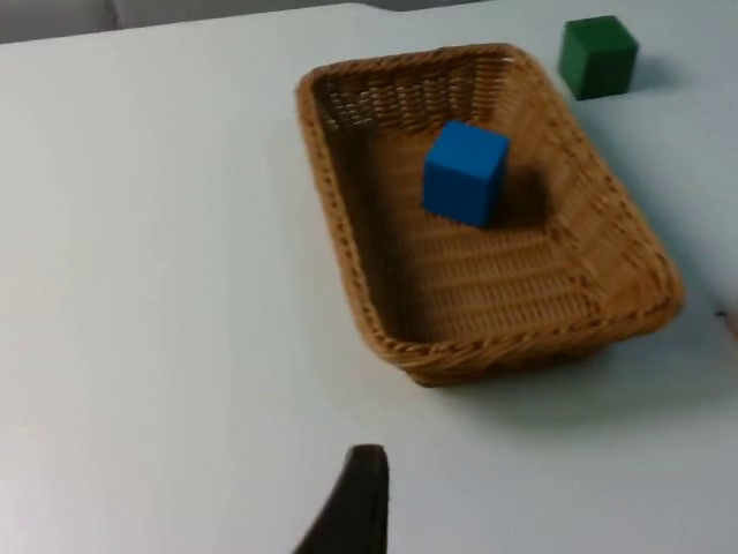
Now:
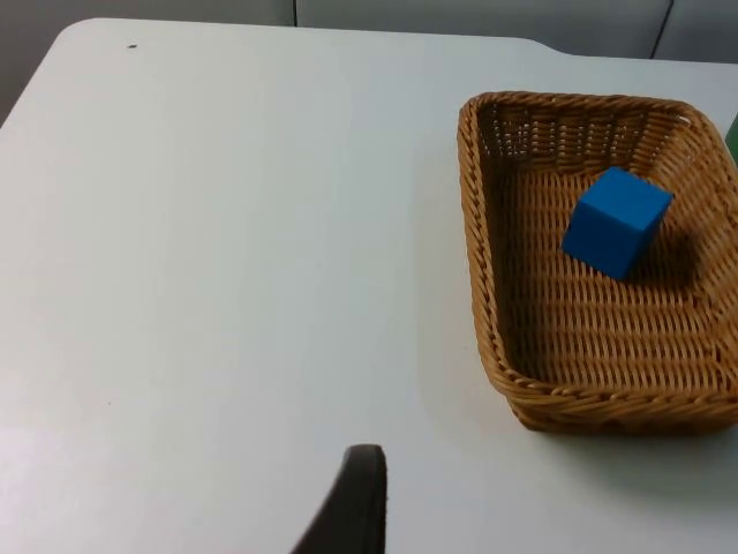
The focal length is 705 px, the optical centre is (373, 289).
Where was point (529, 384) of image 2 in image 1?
[408, 348]
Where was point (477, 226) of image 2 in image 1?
[334, 204]
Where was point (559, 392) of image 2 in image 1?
[437, 350]
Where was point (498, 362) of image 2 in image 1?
[375, 334]
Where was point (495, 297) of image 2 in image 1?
[363, 270]
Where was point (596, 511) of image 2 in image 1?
[497, 452]
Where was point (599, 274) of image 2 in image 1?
[462, 225]
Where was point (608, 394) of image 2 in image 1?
[480, 342]
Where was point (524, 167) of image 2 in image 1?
[373, 134]
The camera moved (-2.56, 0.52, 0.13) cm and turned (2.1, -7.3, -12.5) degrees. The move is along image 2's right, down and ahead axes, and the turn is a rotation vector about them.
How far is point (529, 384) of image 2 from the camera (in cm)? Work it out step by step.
In image 1: (408, 348)
Lens distortion: small
Corrected for the turn = (408, 348) rotated by (-2.1, 7.3, 12.5) degrees = (482, 391)
Shift in x = 482 - 529 = -47 px
Pixels from centre = 482 - 373 = 109 px
Depth = (focal length × move right - pixels from centre × move ahead) / shift = (705 × (-2.56) - 109 × 0.13) / (-47) = (-1804.8 - 14.17) / (-47) = -1818.97 / (-47) = 38.7 cm
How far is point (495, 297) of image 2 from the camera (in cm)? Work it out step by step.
In image 1: (363, 270)
Lens distortion: small
Corrected for the turn = (363, 270) rotated by (-2.1, 7.3, 12.5) degrees = (454, 304)
Shift in x = 454 - 495 = -41 px
Pixels from centre = 454 - 373 = 81 px
Depth = (focal length × move right - pixels from centre × move ahead) / shift = (705 × (-2.56) - 81 × 0.13) / (-41) = (-1804.8 - 10.53) / (-41) = -1815.33 / (-41) = 44.3 cm
